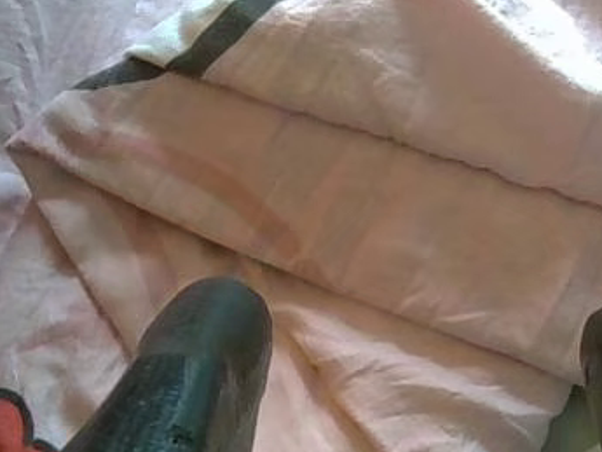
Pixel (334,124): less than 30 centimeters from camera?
Yep
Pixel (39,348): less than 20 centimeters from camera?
Nope
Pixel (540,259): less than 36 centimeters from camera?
Yep
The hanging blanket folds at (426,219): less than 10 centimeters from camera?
Nope
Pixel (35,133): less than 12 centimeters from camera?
Nope
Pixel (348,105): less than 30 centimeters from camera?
Yep
